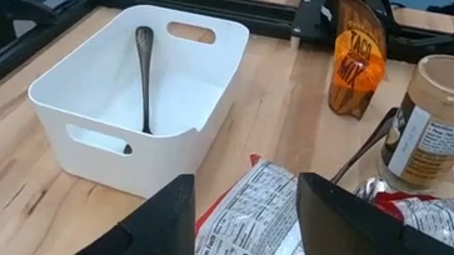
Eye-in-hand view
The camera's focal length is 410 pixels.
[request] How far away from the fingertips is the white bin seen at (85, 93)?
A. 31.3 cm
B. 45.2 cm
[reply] A
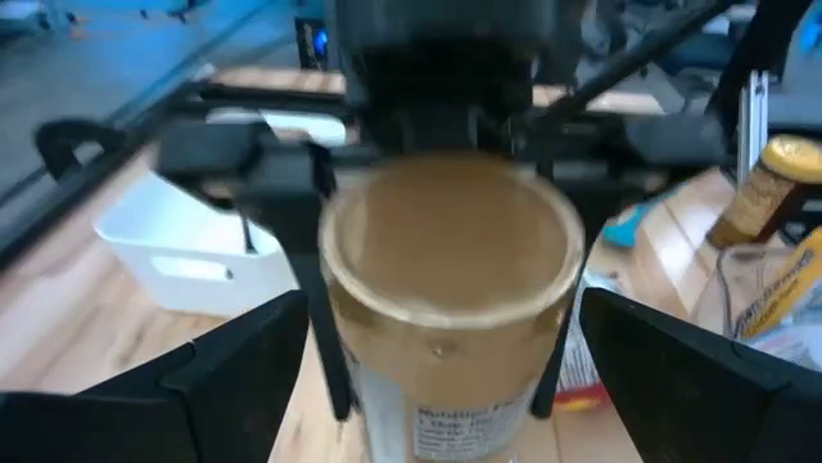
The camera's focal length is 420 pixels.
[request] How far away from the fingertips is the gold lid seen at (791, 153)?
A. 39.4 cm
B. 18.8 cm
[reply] A
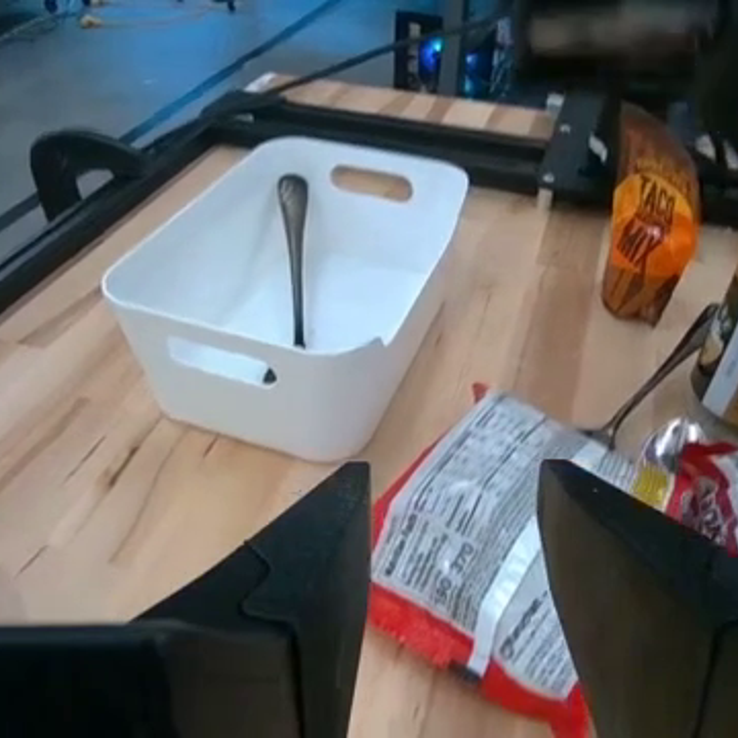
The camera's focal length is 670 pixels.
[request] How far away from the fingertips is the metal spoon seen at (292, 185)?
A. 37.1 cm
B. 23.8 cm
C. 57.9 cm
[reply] A
